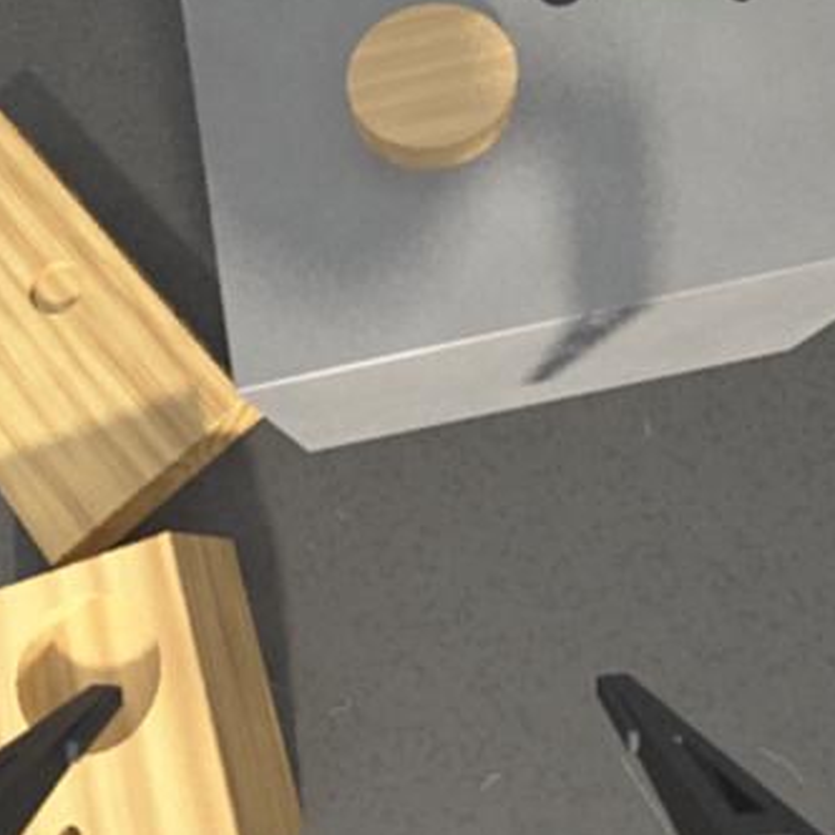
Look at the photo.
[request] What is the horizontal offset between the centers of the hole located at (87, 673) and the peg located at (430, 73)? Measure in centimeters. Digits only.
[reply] 15.9
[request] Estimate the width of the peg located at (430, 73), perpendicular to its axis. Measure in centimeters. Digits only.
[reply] 3.8
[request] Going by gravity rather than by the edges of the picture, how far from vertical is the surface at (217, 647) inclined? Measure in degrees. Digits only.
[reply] 0
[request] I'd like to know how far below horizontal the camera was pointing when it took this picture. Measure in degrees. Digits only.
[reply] 75
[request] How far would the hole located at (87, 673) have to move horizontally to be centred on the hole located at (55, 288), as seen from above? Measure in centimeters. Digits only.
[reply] 12.3
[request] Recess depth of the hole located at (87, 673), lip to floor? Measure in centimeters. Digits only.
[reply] 1.0
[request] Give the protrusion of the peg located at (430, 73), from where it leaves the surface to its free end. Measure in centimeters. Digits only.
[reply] 0.7
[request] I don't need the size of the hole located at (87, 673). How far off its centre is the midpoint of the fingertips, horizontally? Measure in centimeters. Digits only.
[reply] 7.1
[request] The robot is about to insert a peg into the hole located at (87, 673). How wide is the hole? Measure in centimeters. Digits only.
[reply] 3.7
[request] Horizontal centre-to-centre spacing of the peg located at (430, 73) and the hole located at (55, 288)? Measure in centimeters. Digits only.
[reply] 12.8
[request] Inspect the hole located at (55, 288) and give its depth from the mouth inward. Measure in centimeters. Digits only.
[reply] 0.3
